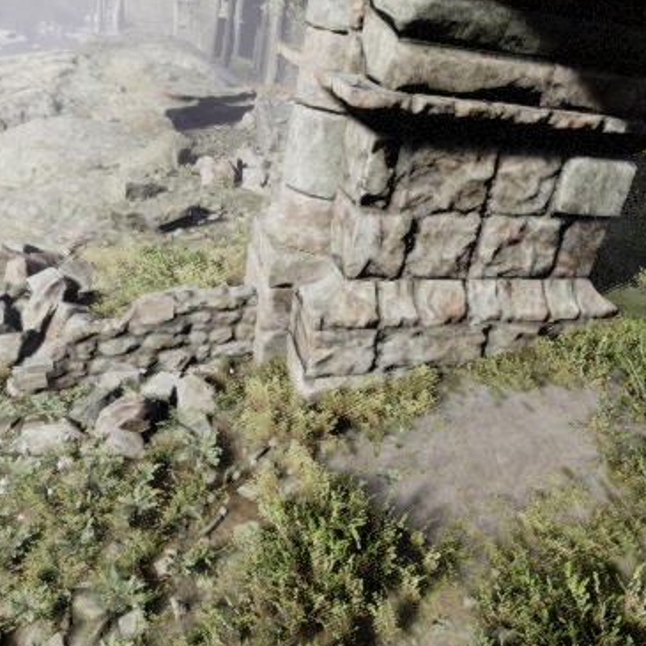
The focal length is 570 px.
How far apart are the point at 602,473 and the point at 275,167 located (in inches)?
336

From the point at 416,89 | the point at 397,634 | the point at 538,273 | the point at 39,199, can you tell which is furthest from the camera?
the point at 39,199

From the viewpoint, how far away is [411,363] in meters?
5.03

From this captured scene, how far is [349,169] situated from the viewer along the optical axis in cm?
442

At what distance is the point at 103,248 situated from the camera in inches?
324

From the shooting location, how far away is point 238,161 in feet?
35.6

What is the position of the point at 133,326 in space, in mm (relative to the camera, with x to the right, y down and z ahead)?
(-1673, -3, 5163)

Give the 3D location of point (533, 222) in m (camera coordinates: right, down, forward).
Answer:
(1.85, -0.89, 4.80)

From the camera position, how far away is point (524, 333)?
5230 millimetres

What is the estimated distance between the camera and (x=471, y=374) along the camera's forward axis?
4981 mm

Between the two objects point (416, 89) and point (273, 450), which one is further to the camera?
point (273, 450)

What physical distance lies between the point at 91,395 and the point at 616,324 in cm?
482

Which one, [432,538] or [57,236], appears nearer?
[432,538]

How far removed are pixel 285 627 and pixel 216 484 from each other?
119 centimetres

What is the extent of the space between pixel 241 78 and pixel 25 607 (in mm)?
29722

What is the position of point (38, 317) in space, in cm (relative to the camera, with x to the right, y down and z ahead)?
(-311, -10, 638)

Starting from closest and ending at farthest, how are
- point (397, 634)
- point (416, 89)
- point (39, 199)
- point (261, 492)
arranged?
point (397, 634)
point (416, 89)
point (261, 492)
point (39, 199)

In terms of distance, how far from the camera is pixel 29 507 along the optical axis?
4248mm

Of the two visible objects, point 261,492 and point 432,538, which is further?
point 261,492

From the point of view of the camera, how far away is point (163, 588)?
11.8 ft

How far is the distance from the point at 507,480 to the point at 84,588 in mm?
2751

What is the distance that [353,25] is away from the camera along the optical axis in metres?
3.93

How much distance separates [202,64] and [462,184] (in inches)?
912
